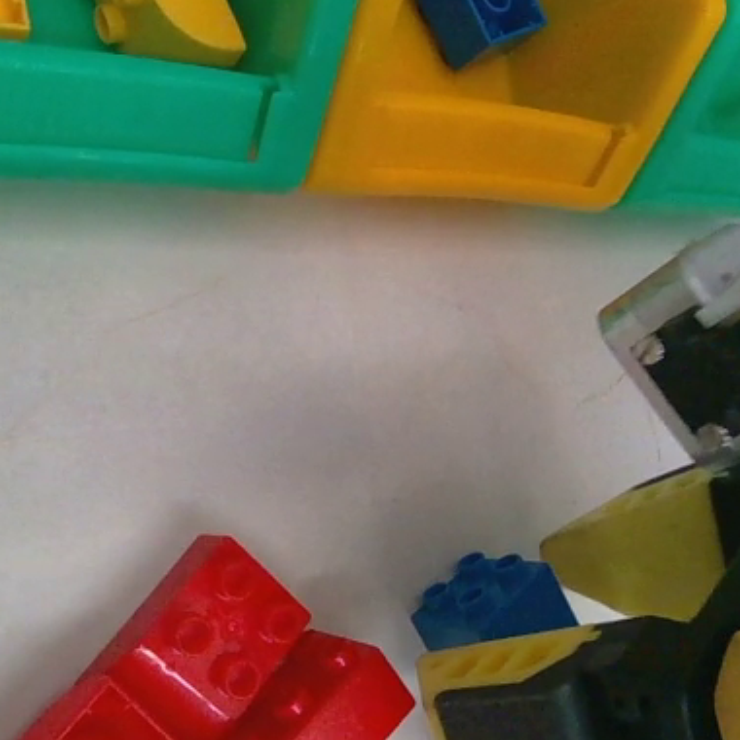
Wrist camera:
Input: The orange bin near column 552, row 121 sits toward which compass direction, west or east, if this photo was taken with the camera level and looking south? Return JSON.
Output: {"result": "west"}
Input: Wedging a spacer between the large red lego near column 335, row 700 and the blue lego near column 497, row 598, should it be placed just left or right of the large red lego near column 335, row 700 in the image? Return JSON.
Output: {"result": "right"}
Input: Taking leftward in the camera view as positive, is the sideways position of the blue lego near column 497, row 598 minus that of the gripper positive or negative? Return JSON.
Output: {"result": "negative"}
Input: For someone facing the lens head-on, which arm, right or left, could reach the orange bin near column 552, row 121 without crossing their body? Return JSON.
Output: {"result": "left"}
